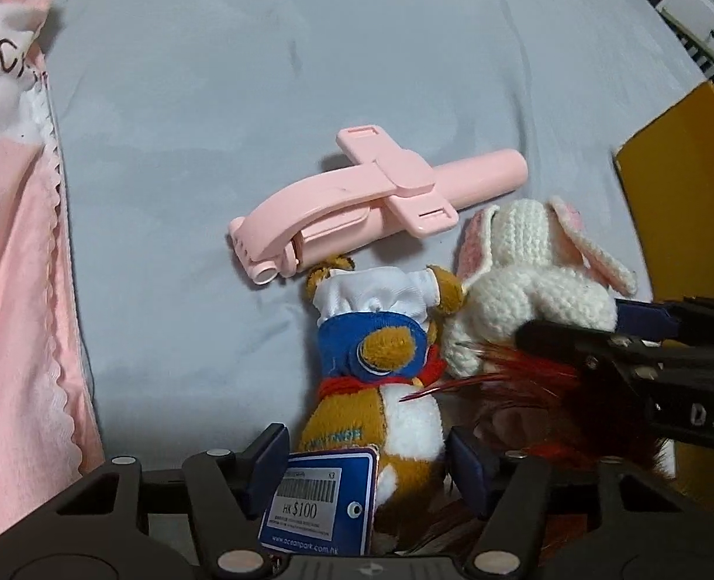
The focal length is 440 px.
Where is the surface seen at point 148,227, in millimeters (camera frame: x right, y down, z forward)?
(-93, -30, 177)

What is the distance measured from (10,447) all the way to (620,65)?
0.628 meters

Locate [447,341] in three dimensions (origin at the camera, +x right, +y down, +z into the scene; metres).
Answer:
(0.037, 0.020, 0.172)

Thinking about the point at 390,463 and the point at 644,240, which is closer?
the point at 390,463

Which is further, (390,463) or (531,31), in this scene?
(531,31)

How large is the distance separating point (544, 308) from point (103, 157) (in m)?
0.214

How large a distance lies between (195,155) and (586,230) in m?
0.240

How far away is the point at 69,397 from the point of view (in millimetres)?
134

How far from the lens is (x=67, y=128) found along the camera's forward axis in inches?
7.19

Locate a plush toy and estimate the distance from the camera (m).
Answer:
(379, 361), 0.139 m

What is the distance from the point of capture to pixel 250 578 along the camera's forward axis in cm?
5.4

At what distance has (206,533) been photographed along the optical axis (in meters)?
0.063

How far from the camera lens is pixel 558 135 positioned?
0.289m

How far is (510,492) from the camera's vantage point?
2.97 inches

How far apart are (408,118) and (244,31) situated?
123 mm

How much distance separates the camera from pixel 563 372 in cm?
14.3

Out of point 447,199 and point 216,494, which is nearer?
point 216,494

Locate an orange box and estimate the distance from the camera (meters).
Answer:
(707,221), 0.206 meters

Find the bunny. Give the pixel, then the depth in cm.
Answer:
[531, 268], 17.1 cm

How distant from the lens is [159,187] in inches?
7.30

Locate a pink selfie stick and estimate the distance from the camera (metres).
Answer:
[368, 203], 0.177 metres
